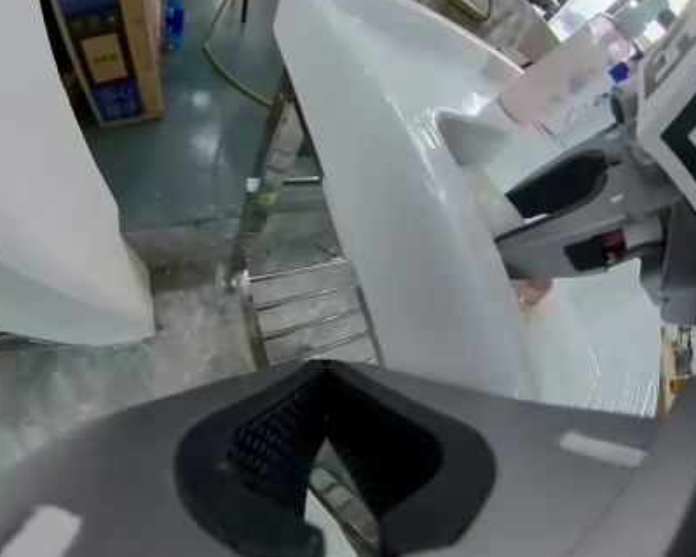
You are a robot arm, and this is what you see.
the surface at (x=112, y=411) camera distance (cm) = 55.3
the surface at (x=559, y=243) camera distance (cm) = 12.3
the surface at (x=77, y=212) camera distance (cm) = 23.1
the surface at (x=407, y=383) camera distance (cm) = 9.6
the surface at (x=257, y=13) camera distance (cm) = 76.8
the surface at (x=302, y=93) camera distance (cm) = 12.4
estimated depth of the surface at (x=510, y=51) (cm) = 82.8
